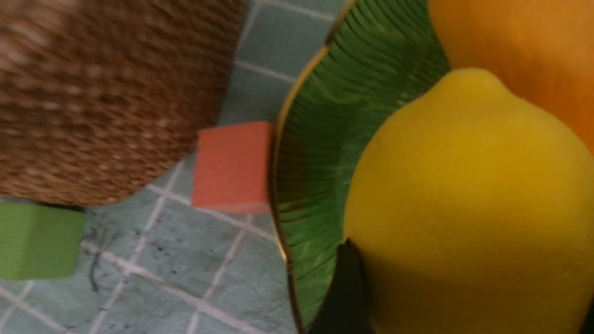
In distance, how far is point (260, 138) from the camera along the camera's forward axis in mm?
174

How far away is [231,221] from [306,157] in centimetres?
5.5

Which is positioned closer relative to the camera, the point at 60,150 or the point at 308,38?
the point at 60,150

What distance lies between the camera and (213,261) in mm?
202

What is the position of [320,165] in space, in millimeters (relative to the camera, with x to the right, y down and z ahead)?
(6, -4, 182)

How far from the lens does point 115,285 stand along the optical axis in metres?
0.209

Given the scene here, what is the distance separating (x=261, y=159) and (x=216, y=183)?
0.89 inches

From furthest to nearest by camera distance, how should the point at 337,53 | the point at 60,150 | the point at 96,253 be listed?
the point at 96,253, the point at 337,53, the point at 60,150

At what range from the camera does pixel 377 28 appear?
188 millimetres

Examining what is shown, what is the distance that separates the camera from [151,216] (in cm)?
21.4

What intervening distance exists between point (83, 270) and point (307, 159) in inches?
5.13

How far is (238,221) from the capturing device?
8.04 inches

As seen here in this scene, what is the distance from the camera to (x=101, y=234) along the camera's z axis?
21.6 cm

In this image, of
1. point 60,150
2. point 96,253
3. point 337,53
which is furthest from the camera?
point 96,253

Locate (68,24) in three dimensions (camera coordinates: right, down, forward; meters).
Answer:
(-0.072, -0.046, 0.129)

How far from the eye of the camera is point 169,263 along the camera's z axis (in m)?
0.206

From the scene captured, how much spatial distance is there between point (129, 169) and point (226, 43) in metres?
0.078

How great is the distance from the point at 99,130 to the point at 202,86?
0.054 meters

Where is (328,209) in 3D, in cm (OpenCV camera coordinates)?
(1.0, 1.5, 18.0)

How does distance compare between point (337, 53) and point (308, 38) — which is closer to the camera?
point (337, 53)

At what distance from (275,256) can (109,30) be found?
11.4 centimetres

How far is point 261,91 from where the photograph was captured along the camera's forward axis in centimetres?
22.0

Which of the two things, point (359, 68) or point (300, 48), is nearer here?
point (359, 68)
